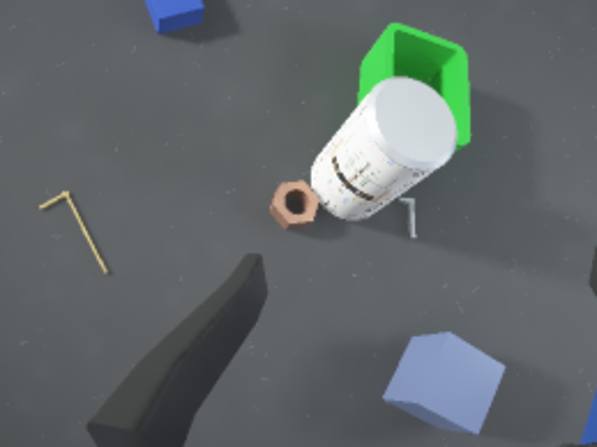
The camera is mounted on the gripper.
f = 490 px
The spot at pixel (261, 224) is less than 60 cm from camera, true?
yes
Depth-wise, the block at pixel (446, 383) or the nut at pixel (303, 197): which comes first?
block
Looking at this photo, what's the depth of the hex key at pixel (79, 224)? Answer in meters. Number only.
0.336
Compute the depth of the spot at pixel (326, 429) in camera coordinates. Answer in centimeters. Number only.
34.5
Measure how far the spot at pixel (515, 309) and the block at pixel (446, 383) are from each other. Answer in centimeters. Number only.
14.2
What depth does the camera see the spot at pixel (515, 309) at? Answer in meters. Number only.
0.417
